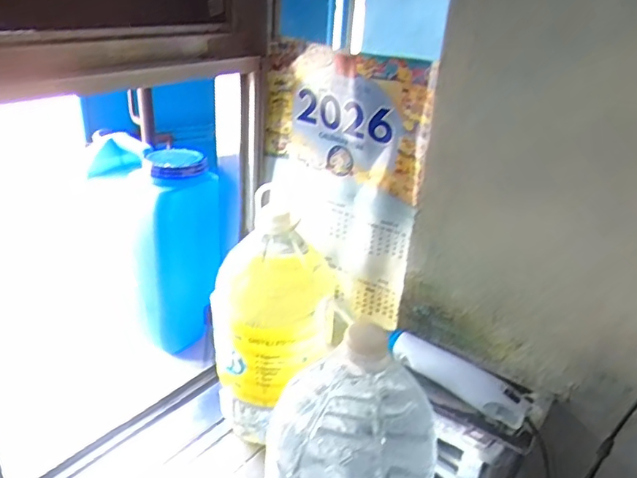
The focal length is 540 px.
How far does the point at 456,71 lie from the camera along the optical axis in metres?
0.69

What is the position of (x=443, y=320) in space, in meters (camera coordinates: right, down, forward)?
(0.190, 0.124, 0.829)

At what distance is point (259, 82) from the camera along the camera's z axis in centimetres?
93.4

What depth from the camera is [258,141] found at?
989 millimetres

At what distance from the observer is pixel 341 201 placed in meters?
0.93

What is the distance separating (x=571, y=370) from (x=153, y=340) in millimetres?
832

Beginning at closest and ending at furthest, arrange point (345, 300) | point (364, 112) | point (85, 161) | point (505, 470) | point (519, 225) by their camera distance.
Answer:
point (505, 470) → point (519, 225) → point (364, 112) → point (345, 300) → point (85, 161)

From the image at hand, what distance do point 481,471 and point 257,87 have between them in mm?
683

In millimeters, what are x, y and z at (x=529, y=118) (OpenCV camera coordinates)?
(271, -155, 696)

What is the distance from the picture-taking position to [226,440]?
1.01 meters

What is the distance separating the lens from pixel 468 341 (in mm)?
814

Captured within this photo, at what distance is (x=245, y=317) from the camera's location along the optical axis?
85.8cm

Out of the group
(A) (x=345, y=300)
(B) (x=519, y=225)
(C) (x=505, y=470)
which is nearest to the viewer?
(C) (x=505, y=470)

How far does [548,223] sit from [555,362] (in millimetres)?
195

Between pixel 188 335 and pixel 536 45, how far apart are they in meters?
0.85

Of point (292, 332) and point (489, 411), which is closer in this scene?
point (489, 411)

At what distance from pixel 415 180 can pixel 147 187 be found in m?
0.55

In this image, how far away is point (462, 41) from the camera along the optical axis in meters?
0.66

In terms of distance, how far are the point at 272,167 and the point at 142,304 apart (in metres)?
0.42

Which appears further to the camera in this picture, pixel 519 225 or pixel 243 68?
pixel 243 68

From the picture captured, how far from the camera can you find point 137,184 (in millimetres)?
1079

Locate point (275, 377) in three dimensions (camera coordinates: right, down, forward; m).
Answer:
(-0.069, 0.225, 0.885)

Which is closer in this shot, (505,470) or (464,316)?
(505,470)
